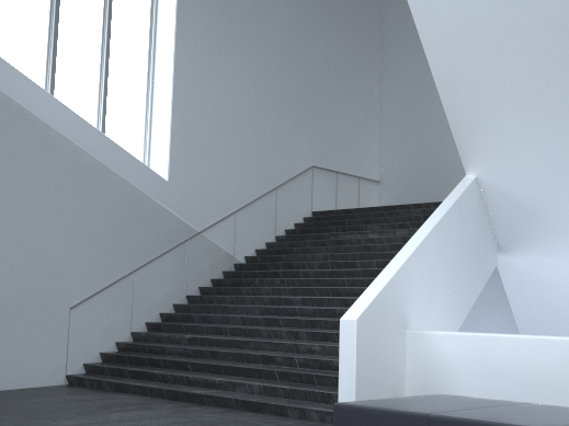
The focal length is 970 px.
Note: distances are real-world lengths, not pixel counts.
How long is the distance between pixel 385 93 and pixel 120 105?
375 inches

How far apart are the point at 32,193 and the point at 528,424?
10.9 meters

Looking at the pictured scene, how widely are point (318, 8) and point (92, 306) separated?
400 inches

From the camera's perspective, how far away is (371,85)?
26.0 m

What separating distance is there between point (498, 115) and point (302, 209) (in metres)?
8.58

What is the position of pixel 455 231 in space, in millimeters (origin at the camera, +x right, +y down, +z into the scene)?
(2800, 309, 15798)

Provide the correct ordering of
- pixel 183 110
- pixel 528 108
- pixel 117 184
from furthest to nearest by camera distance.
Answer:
pixel 183 110 → pixel 117 184 → pixel 528 108

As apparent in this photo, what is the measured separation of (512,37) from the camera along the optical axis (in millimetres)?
13400

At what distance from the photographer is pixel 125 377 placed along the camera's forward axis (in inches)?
641

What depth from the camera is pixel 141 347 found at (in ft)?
56.6

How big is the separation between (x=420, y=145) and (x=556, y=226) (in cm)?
901

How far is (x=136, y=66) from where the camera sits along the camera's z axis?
19.4 metres

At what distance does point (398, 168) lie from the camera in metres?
25.8

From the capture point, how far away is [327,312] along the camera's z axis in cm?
1583

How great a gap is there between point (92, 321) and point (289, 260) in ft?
14.4

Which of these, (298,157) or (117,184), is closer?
(117,184)

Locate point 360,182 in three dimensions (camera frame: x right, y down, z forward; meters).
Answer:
(1.98, -0.80, 25.39)

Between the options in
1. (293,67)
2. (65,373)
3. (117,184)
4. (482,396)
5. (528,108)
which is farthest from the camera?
(293,67)

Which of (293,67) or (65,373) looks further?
(293,67)

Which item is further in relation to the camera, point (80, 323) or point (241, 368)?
point (80, 323)

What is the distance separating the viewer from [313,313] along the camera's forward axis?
16112 mm

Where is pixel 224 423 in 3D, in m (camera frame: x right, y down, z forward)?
(-0.71, 2.52, 11.94)

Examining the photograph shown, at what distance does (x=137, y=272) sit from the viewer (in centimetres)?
1840
